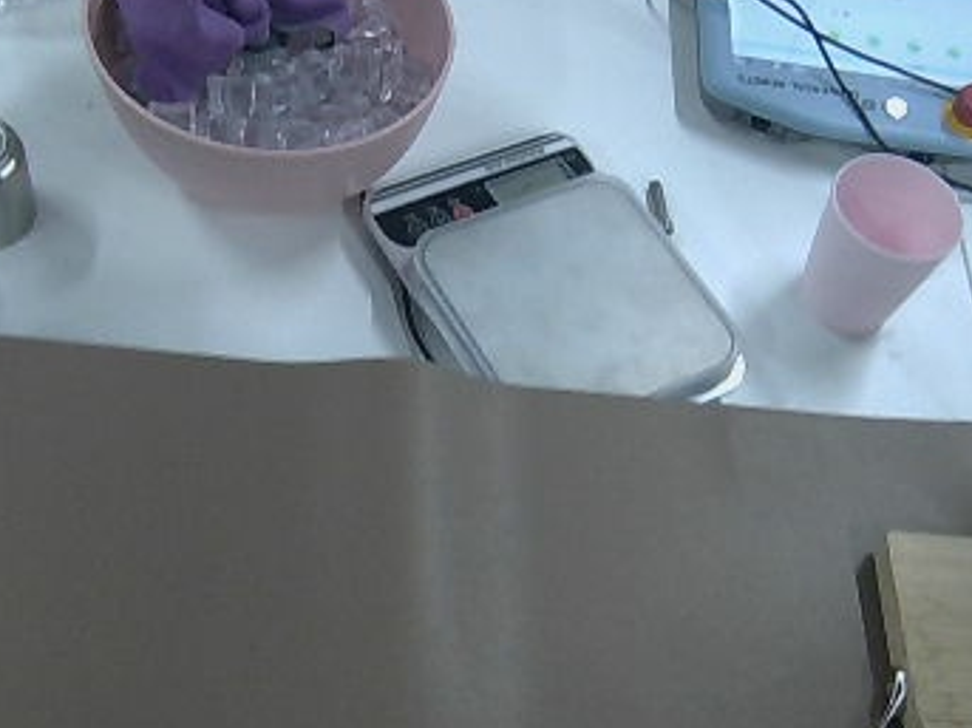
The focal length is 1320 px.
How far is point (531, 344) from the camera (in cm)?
69.5
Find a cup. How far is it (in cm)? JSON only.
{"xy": [891, 219], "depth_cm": 75.4}
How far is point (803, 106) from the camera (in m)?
0.839
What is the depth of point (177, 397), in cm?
56.4
